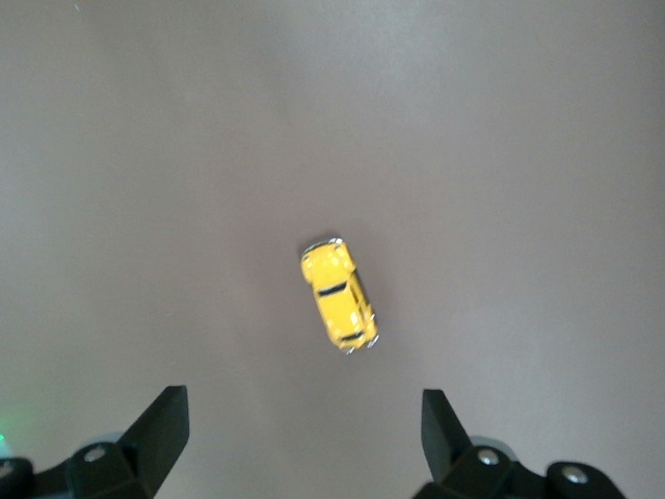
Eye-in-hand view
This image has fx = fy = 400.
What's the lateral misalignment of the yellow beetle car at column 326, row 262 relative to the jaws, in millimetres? 5 millimeters to the right.
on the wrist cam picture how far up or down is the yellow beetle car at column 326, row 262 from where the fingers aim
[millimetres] 25 millimeters up.
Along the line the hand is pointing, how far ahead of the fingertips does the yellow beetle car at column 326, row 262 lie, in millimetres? Approx. 211 millimeters.
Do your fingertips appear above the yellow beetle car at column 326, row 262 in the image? No.
